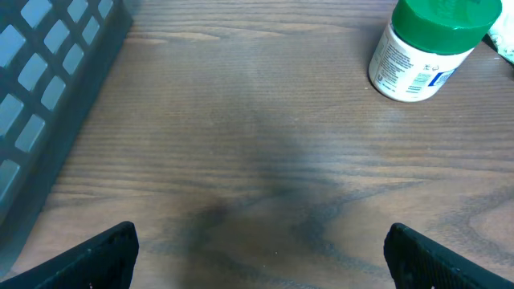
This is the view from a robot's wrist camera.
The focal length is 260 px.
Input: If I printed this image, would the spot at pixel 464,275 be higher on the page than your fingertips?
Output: No.
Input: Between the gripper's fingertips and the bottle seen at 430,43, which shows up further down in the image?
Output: The gripper's fingertips.
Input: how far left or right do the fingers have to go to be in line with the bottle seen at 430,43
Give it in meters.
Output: Right by 0.125 m.
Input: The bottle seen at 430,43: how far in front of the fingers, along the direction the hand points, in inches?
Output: 5.1 in.
